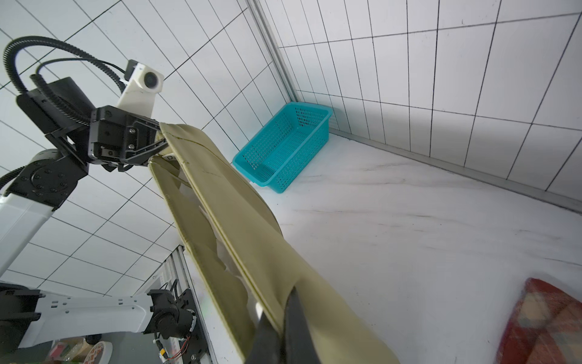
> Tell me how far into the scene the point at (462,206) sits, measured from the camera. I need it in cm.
Close to 44.5 cm.
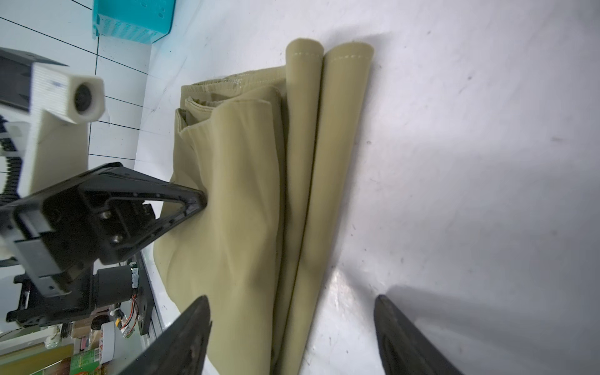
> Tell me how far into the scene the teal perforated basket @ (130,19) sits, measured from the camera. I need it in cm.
Close to 34.6 cm.
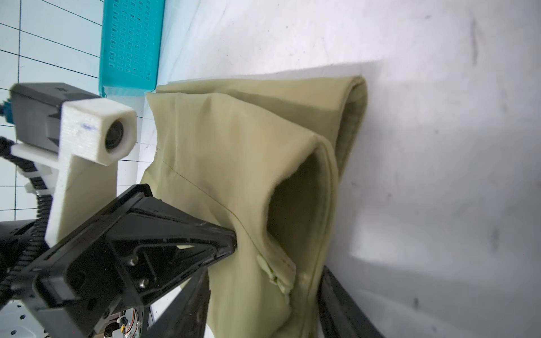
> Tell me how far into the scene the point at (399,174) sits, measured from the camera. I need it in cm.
Close to 7.4 cm.
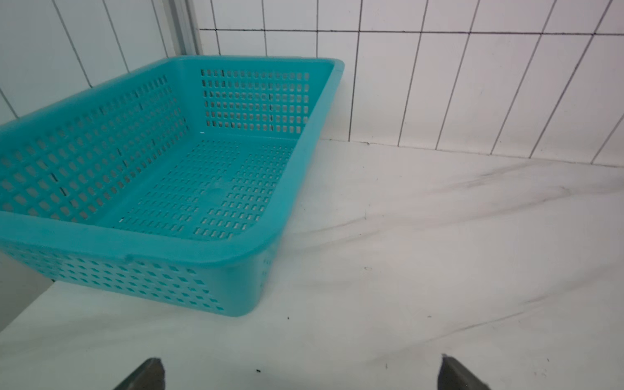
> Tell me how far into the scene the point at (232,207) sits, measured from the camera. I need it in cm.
Close to 29.2 cm.
